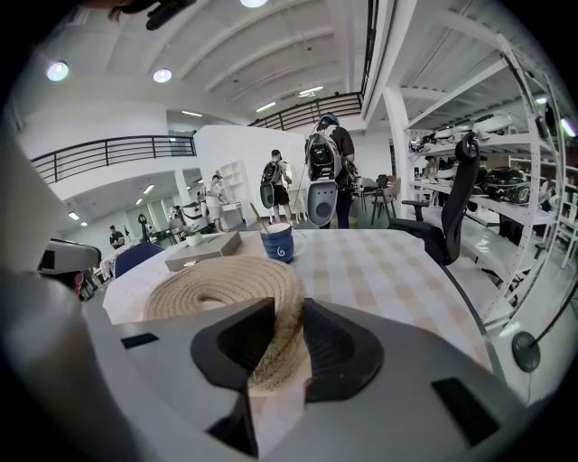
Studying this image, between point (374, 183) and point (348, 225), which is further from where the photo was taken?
point (374, 183)

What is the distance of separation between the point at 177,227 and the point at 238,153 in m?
2.809

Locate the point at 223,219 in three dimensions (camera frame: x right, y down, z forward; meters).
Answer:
(-1.954, -0.382, 3.778)

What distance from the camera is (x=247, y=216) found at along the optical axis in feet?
12.549

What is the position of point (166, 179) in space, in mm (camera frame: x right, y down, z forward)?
(-4664, -2029, 3937)

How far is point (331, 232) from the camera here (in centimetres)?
47.3

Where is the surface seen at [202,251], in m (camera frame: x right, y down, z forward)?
(-0.274, 0.058, 0.385)

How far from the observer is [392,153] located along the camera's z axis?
13.932ft

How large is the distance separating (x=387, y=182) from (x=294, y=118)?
428.0cm

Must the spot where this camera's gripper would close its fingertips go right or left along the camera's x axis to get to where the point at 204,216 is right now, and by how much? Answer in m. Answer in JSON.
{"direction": "left", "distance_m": 2.457}

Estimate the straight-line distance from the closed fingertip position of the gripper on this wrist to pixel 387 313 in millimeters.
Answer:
166

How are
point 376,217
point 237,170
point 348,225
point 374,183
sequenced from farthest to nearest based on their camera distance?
point 237,170 > point 374,183 > point 376,217 > point 348,225

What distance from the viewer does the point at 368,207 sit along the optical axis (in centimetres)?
336.7

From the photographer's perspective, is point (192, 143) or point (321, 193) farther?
point (192, 143)

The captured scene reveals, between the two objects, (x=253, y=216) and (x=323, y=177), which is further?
(x=253, y=216)

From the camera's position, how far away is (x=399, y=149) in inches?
64.45

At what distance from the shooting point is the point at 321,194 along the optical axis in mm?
1362

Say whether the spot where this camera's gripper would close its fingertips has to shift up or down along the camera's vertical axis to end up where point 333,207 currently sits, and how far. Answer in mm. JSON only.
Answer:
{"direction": "up", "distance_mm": 282}

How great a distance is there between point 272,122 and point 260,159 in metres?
2.296

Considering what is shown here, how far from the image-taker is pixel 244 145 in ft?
11.204

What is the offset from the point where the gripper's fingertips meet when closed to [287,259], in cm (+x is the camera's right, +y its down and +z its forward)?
(0.1, 1.0, 21.4)

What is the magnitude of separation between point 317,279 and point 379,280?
0.119 metres

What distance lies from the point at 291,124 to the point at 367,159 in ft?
10.430

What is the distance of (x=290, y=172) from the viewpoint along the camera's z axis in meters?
3.355

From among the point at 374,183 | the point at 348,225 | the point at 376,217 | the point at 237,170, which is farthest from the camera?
the point at 237,170

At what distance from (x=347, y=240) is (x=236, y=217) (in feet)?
14.176

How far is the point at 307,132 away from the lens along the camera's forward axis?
4042 mm
